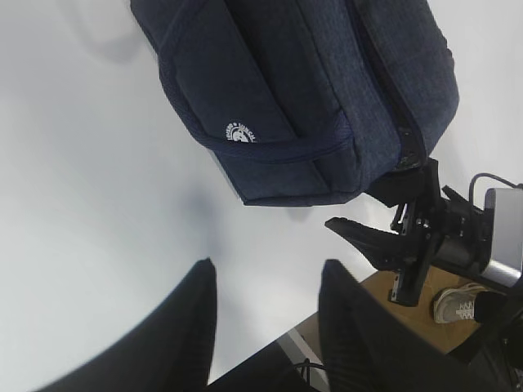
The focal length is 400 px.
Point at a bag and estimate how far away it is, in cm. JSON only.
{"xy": [313, 97], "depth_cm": 25.0}
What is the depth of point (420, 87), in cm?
29.7
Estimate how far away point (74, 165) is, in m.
0.34
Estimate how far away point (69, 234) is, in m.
0.34
